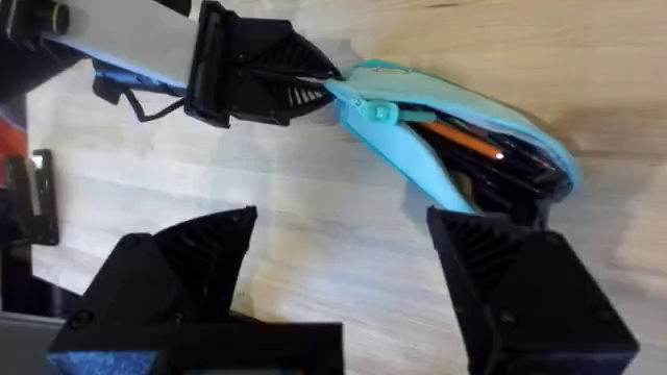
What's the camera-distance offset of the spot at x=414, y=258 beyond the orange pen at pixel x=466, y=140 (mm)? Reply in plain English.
My estimate is 77 mm.
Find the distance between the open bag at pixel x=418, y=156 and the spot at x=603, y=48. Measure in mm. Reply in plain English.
Close to 179 mm.
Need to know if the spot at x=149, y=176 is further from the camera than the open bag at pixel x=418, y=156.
Yep.
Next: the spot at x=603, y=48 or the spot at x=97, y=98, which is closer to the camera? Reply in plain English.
Closer: the spot at x=603, y=48
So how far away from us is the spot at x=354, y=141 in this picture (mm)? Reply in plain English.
421 mm, roughly.
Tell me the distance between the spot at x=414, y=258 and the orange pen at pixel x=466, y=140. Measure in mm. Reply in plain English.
About 142 mm, straight-line.
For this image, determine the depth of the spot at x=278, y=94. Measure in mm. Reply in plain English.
The spot at x=278, y=94 sits about 336 mm away.
